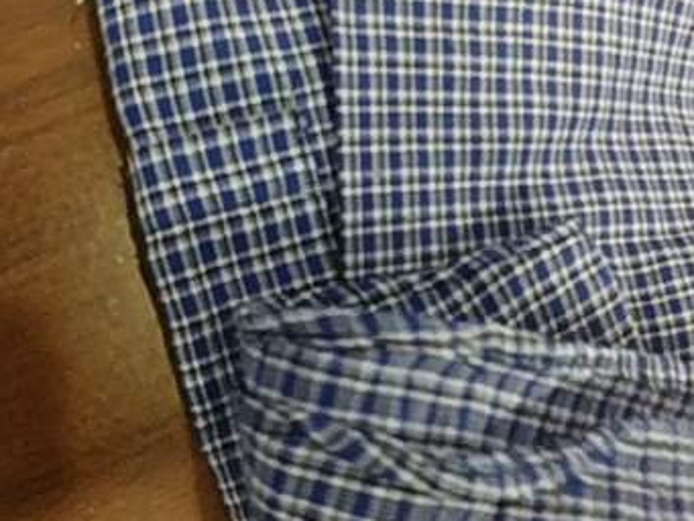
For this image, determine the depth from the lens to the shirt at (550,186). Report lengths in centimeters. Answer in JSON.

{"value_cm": 16.4}

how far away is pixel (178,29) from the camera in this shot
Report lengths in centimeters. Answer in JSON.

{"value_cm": 13.6}

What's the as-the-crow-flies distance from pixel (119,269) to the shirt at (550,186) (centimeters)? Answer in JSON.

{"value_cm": 10.4}

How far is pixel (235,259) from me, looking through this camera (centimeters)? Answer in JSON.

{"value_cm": 14.1}

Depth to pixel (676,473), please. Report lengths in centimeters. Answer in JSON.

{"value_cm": 13.7}

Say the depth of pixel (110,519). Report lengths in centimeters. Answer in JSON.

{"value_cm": 13.7}

